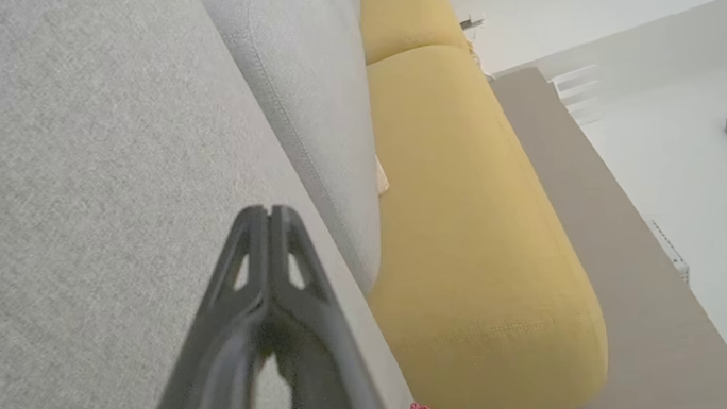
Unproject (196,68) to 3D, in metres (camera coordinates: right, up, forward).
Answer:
(-0.107, 0.088, 0.319)

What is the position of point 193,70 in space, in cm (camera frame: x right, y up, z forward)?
(-10.7, 8.5, 31.4)

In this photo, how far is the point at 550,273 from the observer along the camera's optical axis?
942 millimetres

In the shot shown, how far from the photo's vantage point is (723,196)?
165.6cm

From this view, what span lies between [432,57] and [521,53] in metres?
0.606

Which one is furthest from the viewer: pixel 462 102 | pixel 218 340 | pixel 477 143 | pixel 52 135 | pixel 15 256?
pixel 462 102

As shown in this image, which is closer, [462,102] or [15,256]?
[15,256]

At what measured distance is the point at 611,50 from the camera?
2018 mm

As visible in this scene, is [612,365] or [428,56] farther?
[428,56]

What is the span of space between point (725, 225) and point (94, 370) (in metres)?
1.761

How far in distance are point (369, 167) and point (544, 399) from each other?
0.511m

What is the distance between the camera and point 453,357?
91.6 centimetres

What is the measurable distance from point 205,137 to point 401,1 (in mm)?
1933

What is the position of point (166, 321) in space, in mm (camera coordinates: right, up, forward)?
(-86, -52, 221)

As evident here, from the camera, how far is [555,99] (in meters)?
1.837

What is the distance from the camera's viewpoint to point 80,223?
0.602 ft

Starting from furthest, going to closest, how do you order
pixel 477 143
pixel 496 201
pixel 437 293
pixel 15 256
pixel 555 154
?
pixel 555 154 → pixel 477 143 → pixel 496 201 → pixel 437 293 → pixel 15 256

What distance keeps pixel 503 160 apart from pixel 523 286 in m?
0.364

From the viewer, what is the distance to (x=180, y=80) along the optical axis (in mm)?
290

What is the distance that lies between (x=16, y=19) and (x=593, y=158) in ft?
5.217

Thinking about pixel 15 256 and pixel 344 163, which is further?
pixel 344 163

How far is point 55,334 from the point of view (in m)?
0.162

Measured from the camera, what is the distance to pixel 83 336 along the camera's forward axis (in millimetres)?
174
